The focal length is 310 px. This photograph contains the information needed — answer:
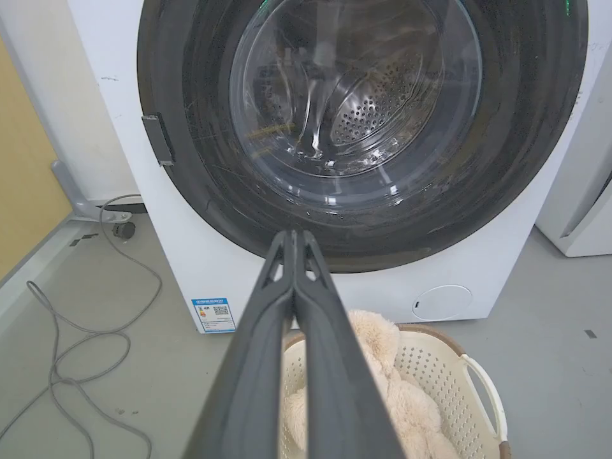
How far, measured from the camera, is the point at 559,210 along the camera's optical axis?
2.641ft

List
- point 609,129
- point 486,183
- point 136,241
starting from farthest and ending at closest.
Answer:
point 136,241 → point 609,129 → point 486,183

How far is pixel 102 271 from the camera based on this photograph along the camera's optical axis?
894mm

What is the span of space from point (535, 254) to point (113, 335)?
3.573ft

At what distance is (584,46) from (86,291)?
1095mm

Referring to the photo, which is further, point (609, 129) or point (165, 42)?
point (609, 129)

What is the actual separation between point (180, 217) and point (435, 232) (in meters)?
0.380

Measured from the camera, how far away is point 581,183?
28.58 inches

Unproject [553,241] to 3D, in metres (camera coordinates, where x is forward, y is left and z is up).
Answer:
(0.838, -0.672, -0.032)

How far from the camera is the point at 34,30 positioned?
732 mm

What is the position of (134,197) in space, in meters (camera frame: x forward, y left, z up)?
(1.047, 0.592, 0.110)

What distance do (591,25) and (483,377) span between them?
0.442 metres

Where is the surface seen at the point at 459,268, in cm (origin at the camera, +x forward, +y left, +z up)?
(55.6, -27.1, -6.9)

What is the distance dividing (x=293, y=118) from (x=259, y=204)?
0.419 feet

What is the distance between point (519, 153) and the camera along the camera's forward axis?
1.235ft

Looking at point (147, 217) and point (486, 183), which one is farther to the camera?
point (147, 217)

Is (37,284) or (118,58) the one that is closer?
(118,58)

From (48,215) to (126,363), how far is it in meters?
0.570

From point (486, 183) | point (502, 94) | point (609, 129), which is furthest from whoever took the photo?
point (609, 129)

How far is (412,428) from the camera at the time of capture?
1.398 ft

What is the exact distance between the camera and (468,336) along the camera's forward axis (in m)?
0.657

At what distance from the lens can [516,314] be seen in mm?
693

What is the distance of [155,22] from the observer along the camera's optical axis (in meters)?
0.296
